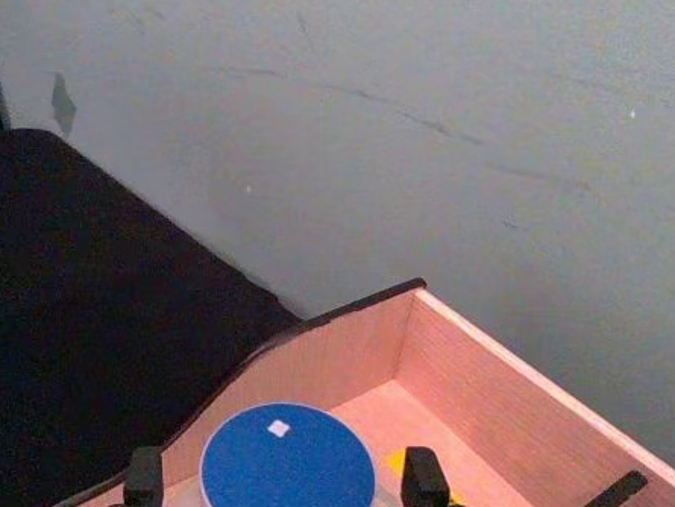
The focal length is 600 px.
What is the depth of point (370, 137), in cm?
34.5
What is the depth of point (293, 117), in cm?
39.2
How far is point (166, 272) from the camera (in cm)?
50.7
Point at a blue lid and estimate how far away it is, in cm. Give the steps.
Position in the image: (287, 474)
Endpoints: (200, 477), (373, 477)
Apparent span = 373 - 200 = 173 px
Physical span: about 5.0 cm
Depth = focal length * physical span / apparent span = 600 * 5.0 / 173 = 17.3 cm
